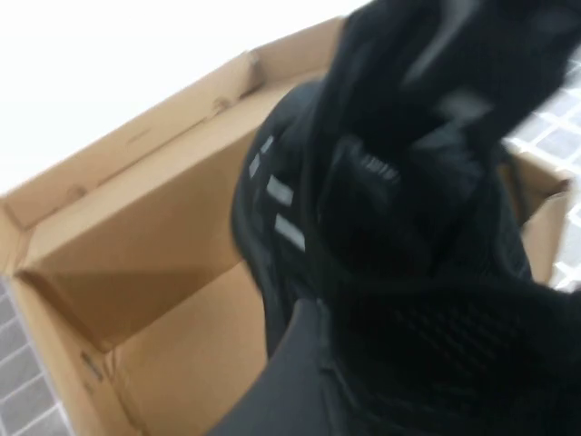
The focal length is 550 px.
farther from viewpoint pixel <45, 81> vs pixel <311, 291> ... pixel <45, 81>
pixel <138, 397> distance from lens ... 17.6 in
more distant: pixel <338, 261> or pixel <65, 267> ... pixel <65, 267>
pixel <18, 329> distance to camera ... 20.9 in
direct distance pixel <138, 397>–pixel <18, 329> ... 6.5 in
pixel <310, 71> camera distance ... 21.7 in
